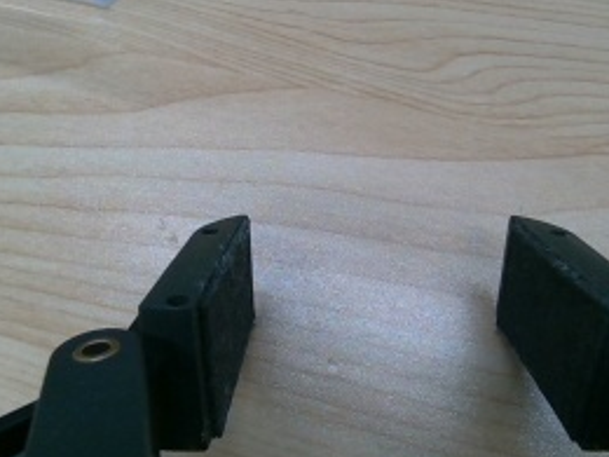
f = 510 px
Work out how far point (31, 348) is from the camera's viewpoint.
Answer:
11.1 centimeters
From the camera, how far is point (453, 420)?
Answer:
9.8 centimeters
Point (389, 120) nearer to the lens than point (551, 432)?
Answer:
Nope
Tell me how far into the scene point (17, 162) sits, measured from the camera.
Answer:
13.6 centimeters
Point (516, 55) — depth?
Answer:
14.7 centimeters
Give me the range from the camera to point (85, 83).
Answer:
14.9 centimeters
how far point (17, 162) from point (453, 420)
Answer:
12.3 centimeters
